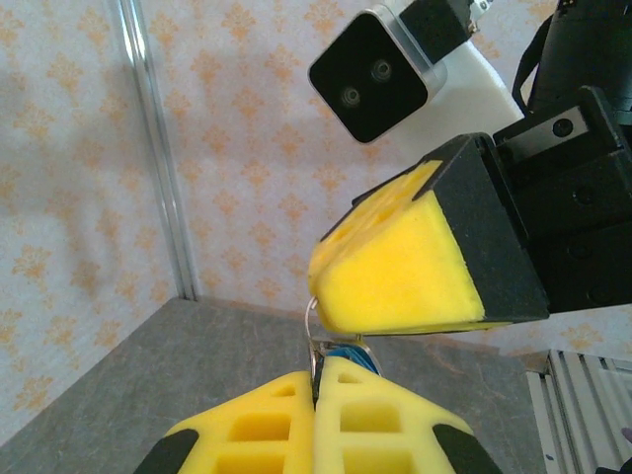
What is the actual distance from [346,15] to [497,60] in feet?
0.71

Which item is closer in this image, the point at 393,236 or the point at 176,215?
the point at 393,236

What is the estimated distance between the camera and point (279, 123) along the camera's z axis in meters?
0.66

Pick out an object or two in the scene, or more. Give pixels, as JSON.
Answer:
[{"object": "key", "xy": [348, 352]}]

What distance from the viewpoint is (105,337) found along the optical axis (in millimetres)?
695

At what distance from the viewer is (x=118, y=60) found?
0.66 meters

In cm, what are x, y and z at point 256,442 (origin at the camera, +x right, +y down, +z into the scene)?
(-0.9, 3.2, 6.0)

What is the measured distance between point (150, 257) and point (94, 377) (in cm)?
24.1

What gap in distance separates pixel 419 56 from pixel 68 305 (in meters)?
0.67

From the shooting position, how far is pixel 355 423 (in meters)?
0.07

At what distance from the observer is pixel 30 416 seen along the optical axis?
576 mm

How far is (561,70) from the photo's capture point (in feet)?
0.57

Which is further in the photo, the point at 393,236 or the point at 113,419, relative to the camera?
the point at 113,419

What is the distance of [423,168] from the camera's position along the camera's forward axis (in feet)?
0.40

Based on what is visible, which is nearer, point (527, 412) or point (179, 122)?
point (527, 412)

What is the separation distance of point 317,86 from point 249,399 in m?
0.13

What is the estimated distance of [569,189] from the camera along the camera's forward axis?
4.77 inches

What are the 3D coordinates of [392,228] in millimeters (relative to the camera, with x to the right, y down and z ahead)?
(20, -2, 95)
